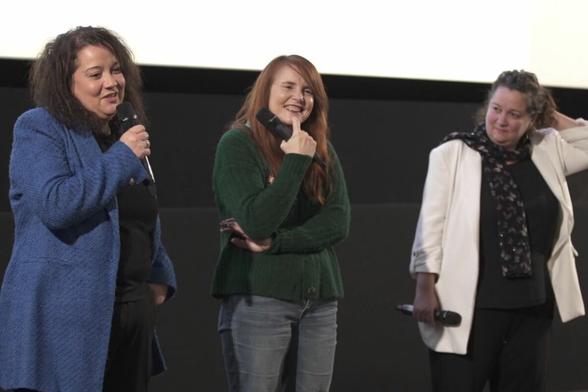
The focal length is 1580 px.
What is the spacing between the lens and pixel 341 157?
7316 millimetres

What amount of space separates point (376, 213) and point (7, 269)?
13.3 ft

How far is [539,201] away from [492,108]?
0.36 meters

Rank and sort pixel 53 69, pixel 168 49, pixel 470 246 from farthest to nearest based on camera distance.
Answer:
1. pixel 168 49
2. pixel 470 246
3. pixel 53 69

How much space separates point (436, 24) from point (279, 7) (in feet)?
2.89

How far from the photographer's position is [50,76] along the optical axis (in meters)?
3.70

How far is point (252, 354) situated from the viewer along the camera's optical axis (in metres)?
4.18

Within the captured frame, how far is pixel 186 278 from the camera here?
6.75m

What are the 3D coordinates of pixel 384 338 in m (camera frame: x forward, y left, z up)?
(7.56, -0.43, -0.68)

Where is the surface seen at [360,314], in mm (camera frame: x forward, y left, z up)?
(7465, -312, -561)

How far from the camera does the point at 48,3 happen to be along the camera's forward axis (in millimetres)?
5730

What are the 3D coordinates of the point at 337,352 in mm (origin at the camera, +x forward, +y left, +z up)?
(7398, -203, -730)

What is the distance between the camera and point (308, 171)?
4465mm

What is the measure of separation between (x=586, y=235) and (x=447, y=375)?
118 inches

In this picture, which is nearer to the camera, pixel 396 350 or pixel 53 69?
pixel 53 69

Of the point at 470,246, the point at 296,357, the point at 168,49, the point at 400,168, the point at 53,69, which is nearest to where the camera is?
the point at 53,69

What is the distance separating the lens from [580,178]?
8.05 m

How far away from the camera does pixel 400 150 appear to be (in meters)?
7.54

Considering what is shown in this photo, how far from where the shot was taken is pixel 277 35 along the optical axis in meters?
6.52

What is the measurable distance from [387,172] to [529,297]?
7.76ft

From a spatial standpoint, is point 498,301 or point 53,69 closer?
point 53,69

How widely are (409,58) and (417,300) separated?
1905 millimetres

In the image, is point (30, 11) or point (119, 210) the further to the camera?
point (30, 11)
